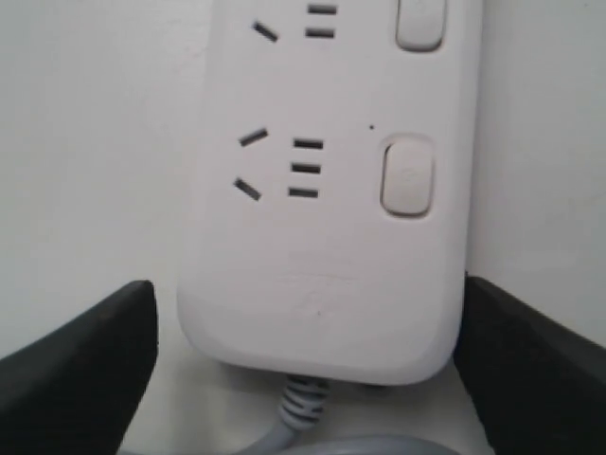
Q1. If the switch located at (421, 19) rolls and bumps the power strip, does the power strip get pushed left or right as the camera sees it?
A) right
B) left
A1. B

Q2. To find the switch in a copy of this photo rotated 180 degrees, should you look on the right or left?
A) left
B) right
A2. A

